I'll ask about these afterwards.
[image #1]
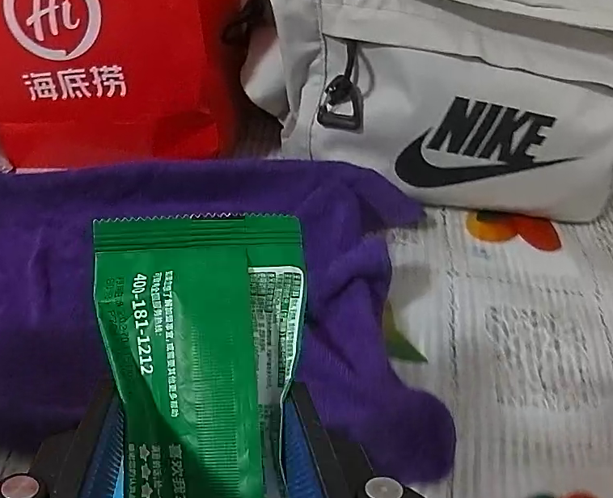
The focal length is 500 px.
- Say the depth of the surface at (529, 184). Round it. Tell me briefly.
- It's 0.35 meters away.
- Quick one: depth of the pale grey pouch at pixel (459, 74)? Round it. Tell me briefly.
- 0.31 meters from the camera.
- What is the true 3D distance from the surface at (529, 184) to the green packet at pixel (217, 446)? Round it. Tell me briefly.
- I'd say 0.33 meters.
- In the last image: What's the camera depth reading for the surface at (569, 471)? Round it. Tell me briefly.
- It's about 0.24 meters away.
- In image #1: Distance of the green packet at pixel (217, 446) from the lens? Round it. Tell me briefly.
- That's 0.10 meters.
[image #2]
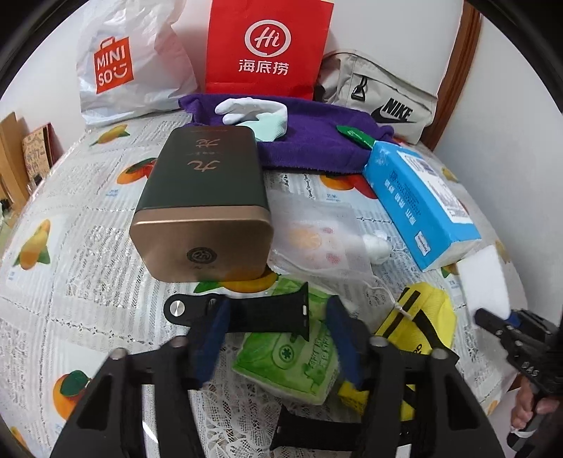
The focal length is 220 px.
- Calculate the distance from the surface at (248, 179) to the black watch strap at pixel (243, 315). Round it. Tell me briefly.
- 0.08 meters or so.
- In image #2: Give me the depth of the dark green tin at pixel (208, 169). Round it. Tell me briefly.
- Its depth is about 0.12 meters.
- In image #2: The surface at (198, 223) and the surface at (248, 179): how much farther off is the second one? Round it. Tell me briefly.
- Approximately 0.02 meters.
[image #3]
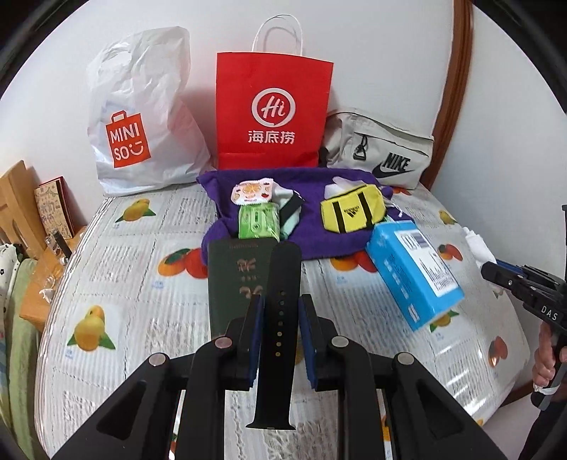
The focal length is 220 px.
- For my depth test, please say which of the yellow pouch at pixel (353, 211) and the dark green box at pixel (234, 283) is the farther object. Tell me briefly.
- The yellow pouch, it's more distant.
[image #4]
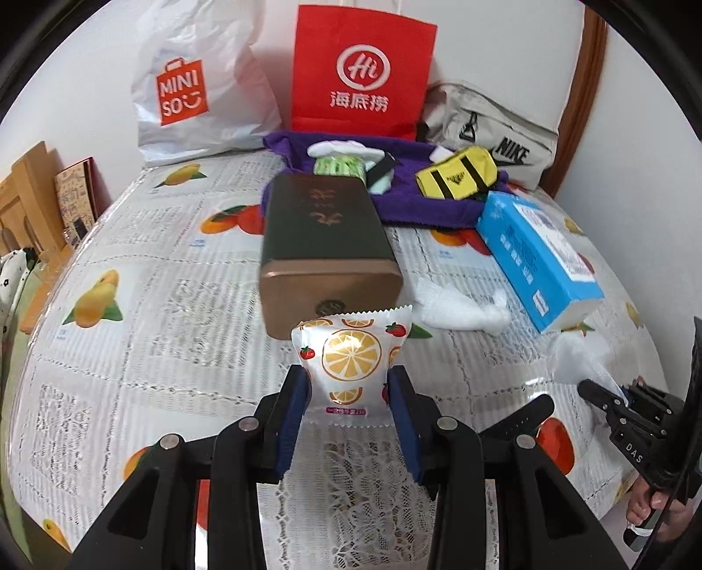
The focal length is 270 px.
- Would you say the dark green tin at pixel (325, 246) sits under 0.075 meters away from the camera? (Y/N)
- N.
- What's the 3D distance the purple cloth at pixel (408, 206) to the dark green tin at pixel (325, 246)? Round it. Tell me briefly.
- The distance is about 0.14 meters.
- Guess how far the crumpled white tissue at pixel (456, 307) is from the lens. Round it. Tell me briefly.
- Estimated at 0.20 meters.
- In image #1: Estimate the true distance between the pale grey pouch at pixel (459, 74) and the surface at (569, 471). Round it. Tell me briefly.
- It comes to 0.26 meters.
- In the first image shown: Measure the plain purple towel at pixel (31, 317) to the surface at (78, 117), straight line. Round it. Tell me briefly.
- Close to 0.18 meters.
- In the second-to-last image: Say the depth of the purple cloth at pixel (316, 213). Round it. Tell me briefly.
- About 0.38 meters.
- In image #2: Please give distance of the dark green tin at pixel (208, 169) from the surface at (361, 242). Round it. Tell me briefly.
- Just about 0.13 meters.
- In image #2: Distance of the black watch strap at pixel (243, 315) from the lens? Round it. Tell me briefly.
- I'd estimate 0.12 meters.
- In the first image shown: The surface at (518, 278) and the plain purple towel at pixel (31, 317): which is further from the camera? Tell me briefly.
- Probably the surface at (518, 278).
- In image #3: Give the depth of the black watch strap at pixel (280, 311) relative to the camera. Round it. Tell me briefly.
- Its depth is about 0.12 meters.
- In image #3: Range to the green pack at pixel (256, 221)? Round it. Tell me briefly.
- 0.29 meters.
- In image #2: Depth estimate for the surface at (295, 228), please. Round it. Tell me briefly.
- Maybe 0.17 meters.
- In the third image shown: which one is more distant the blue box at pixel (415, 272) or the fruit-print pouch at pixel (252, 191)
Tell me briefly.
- The fruit-print pouch.
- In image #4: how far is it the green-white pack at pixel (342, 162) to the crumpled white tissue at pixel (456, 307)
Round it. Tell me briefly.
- About 0.20 meters, straight-line.
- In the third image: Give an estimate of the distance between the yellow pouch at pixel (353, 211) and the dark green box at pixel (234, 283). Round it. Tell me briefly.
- Straight line: 0.24 meters.
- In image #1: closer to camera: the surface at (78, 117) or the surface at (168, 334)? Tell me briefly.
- The surface at (168, 334) is nearer the lens.
